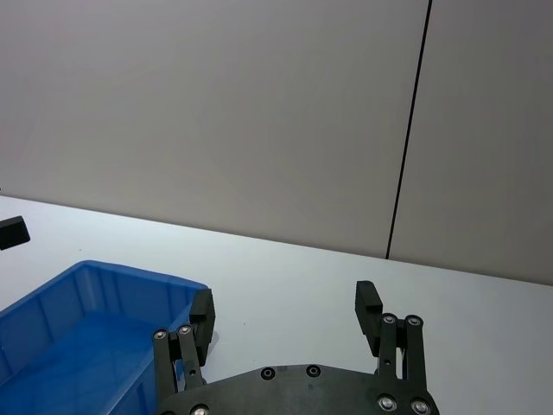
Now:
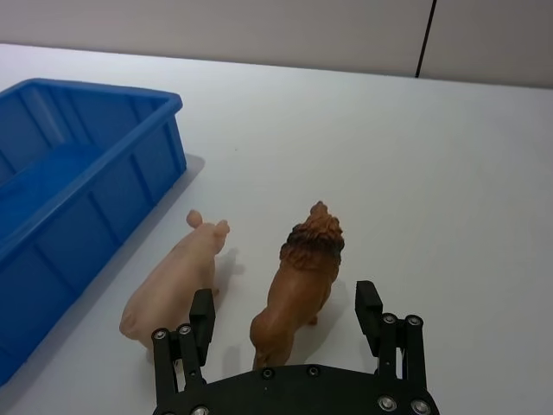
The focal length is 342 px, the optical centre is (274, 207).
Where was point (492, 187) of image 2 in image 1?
[454, 369]
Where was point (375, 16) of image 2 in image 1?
[352, 213]
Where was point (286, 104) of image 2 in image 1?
[284, 279]
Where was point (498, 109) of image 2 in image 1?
[452, 292]
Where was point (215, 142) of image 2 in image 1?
[227, 315]
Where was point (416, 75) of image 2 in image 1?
[387, 256]
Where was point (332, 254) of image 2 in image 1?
out of view
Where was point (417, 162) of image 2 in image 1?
hidden
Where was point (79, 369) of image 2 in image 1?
out of view
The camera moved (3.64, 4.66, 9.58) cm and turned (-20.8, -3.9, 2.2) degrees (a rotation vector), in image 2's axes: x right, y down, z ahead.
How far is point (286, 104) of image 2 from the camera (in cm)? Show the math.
In image 1: (284, 279)
Lens distortion: small
Without the rotation = (284, 279) rotated by (20.8, 3.9, -2.2) degrees = (308, 153)
Disparity in y = 153 − 104 = 49 px
Pixels from centre = 153 − 207 = -54 px
Depth = (focal length × move down − pixels from centre × move ahead) / disparity = (342 × 4.66 − (-54) × 9.58) / 49 = (1593.72 − (-517.32)) / 49 = 2111.04 / 49 = 43.1 cm
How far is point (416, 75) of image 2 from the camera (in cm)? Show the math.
In image 1: (387, 256)
Lens distortion: small
Without the rotation = (387, 256) rotated by (20.8, 3.9, -2.2) degrees = (415, 125)
Disparity in y = 125 − 75 = 50 px
Pixels from centre = 125 − 207 = -82 px
Depth = (focal length × move down − pixels from centre × move ahead) / disparity = (342 × 4.66 − (-82) × 9.58) / 50 = (1593.72 − (-785.56)) / 50 = 2379.28 / 50 = 47.6 cm
